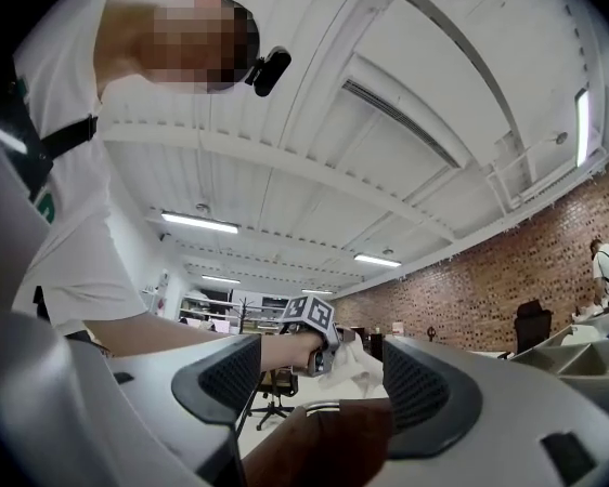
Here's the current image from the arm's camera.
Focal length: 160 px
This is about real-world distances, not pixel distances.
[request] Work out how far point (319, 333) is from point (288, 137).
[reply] 175 cm.
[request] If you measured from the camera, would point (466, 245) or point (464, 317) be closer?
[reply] Point (464, 317).
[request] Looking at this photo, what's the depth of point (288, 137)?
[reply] 151 cm.
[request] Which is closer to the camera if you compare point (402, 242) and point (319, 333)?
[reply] Point (319, 333).
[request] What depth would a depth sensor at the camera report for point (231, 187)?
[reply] 215 cm.
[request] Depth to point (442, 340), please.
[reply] 225 cm.
